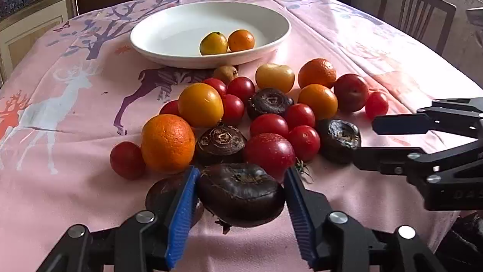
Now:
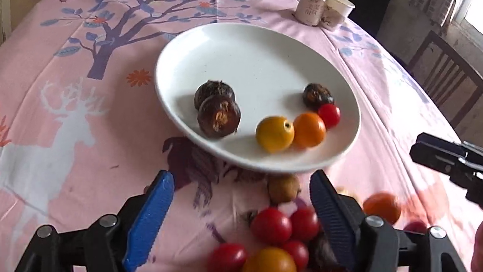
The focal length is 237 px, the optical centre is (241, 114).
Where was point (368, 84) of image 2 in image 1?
[314, 21]
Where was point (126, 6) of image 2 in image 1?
[110, 20]
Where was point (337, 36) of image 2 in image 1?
[287, 0]
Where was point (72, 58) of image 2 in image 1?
[74, 54]
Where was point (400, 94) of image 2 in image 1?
[349, 23]
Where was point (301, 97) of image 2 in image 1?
hidden
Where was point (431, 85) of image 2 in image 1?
[404, 28]
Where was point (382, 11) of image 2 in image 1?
out of view
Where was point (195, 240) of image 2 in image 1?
hidden
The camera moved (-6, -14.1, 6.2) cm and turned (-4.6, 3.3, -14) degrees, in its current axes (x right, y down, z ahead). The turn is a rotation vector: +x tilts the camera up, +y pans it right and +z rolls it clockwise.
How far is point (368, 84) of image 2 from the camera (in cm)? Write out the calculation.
Same point in image 1: (314, 21)
Lens distortion: too large to triangulate
Depth by eye ≈ 40.2 cm
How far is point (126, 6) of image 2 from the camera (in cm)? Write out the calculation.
Same point in image 1: (110, 20)
Lens distortion: too large to triangulate
Depth by eye ≈ 40.8 cm
